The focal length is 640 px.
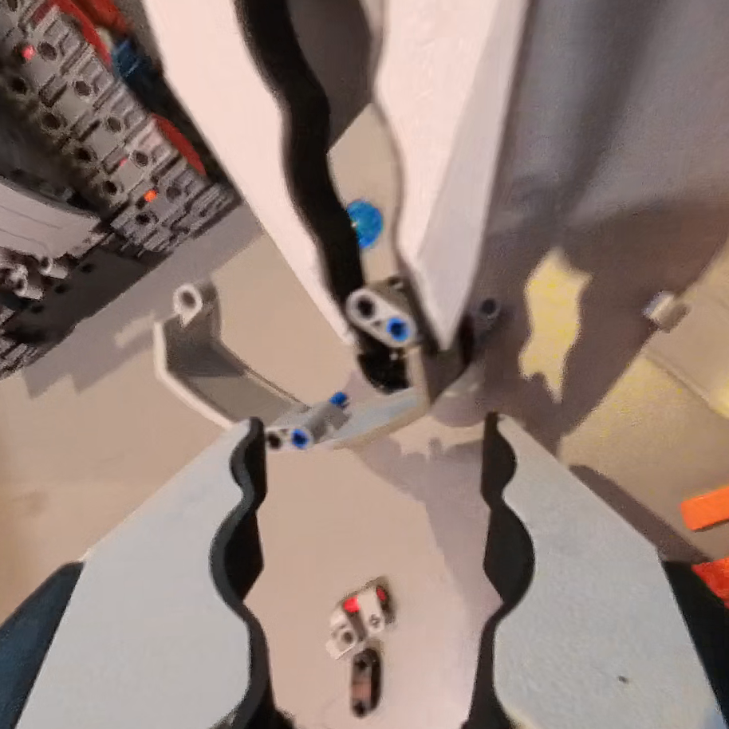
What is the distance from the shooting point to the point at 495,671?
0.069 meters

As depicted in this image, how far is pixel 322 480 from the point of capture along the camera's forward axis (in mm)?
234

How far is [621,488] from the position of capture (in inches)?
7.28

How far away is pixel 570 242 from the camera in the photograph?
0.202 m

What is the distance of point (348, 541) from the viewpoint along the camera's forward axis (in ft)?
0.740

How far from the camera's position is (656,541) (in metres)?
0.178

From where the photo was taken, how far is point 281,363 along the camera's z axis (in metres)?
0.248

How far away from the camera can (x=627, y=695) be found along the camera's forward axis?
65 mm

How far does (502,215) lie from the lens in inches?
8.43
